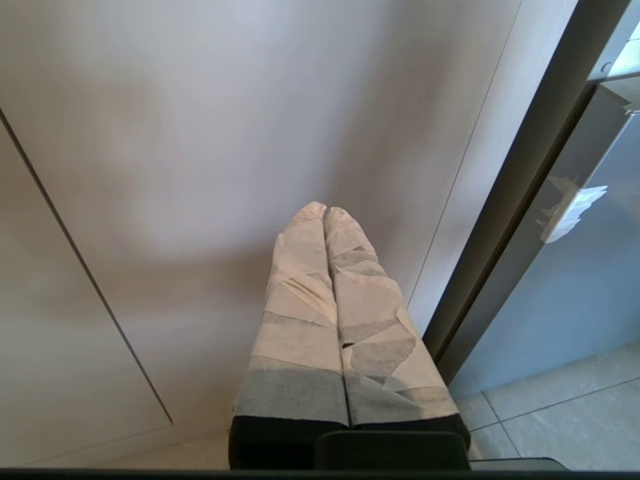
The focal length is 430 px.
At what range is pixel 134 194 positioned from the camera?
0.415m

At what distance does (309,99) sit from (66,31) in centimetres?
20.4

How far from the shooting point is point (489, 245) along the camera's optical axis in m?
0.708

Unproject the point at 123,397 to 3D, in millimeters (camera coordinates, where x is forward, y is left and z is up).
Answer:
(695, 329, -262)

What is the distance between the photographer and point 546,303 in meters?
0.758

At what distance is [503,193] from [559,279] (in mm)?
173

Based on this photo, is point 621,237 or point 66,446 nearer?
point 621,237

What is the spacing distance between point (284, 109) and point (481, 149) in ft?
0.895

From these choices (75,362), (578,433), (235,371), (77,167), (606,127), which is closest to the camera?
(77,167)

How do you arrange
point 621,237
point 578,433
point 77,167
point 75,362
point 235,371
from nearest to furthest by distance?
1. point 77,167
2. point 75,362
3. point 621,237
4. point 235,371
5. point 578,433

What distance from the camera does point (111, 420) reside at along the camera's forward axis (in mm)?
739

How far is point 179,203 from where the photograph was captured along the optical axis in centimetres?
44.2

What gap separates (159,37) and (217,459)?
87.0cm

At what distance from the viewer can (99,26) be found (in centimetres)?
30.0

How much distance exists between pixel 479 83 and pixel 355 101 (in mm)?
140

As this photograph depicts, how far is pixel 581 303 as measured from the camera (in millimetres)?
812

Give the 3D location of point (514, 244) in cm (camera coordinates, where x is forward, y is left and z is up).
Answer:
(66.3, -28.1, -0.7)

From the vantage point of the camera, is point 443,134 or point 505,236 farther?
point 505,236

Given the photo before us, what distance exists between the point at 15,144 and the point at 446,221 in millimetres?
528

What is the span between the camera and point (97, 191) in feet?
1.301

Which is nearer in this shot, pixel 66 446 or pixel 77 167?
pixel 77 167

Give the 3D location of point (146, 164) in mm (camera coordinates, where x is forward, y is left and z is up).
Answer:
(395, 163, 70)

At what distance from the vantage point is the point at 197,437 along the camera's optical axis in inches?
36.32
